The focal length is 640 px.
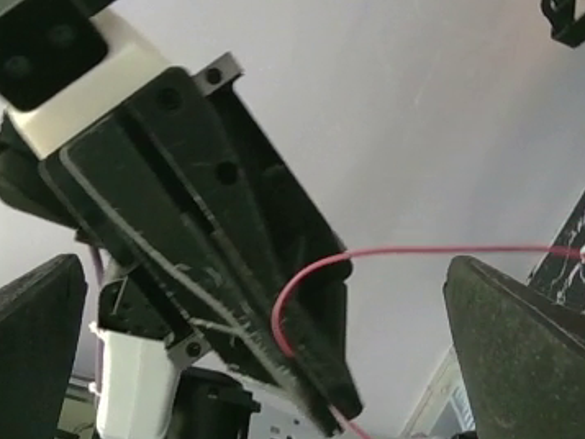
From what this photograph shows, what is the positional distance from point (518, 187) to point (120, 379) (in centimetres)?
59.1

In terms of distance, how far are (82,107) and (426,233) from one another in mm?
689

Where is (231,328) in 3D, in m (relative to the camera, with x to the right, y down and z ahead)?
(-0.019, 0.034, 0.203)

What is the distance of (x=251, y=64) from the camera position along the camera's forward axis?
2.428 ft

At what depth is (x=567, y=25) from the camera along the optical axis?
0.430 m

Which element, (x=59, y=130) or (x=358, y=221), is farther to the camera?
(x=358, y=221)

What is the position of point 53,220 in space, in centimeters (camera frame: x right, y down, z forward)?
(-12.4, 0.0, 32.9)

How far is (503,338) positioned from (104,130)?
5.76 inches

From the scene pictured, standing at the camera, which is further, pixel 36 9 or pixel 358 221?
pixel 358 221

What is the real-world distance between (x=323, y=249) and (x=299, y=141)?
1.852 feet

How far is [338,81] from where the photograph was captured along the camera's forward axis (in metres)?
0.758

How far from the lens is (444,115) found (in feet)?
2.581

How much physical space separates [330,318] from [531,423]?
9.3 centimetres

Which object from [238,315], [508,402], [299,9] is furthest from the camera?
[299,9]

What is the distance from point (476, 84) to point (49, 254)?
0.577m

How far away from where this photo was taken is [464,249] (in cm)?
87.7

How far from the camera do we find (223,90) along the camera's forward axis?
22.5 cm

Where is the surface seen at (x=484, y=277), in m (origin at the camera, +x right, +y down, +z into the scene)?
(0.037, 0.011, 0.124)

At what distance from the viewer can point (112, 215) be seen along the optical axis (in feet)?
0.675

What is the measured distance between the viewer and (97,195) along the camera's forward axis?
0.207 metres

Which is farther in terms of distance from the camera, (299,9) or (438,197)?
(438,197)

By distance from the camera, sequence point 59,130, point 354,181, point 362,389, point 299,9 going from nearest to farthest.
1. point 59,130
2. point 299,9
3. point 354,181
4. point 362,389

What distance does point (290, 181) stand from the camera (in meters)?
0.231
